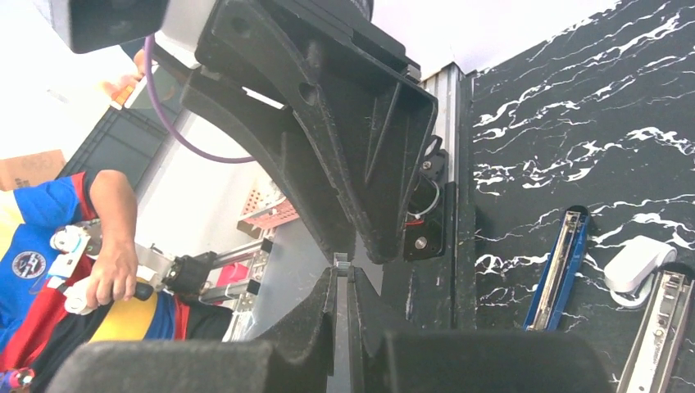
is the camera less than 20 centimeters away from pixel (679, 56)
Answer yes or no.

No.

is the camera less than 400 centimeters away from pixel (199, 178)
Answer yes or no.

Yes.

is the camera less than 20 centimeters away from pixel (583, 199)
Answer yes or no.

No.

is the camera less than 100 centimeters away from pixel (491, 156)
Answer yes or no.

Yes.

